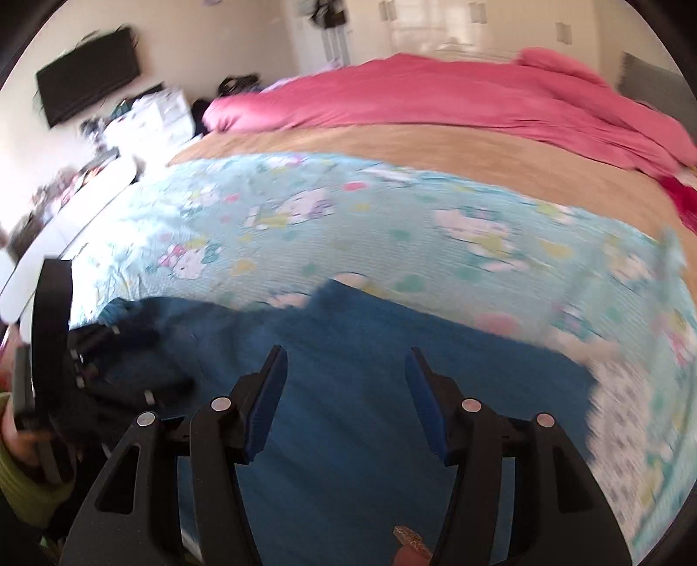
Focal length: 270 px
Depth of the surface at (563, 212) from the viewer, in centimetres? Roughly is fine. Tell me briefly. About 26 centimeters from the camera.
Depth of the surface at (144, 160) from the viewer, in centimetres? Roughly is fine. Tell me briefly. About 114 centimeters from the camera.
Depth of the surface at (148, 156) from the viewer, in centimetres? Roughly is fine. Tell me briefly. About 116 centimeters from the camera.
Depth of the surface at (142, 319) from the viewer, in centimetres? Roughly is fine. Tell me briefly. About 22 centimeters from the camera.
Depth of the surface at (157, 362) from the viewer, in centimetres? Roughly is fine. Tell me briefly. About 19 centimeters from the camera.
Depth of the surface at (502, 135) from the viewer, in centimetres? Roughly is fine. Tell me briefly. About 47 centimeters from the camera.
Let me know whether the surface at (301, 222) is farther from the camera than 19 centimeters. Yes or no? Yes
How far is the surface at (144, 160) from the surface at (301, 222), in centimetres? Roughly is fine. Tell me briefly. roughly 158 centimeters
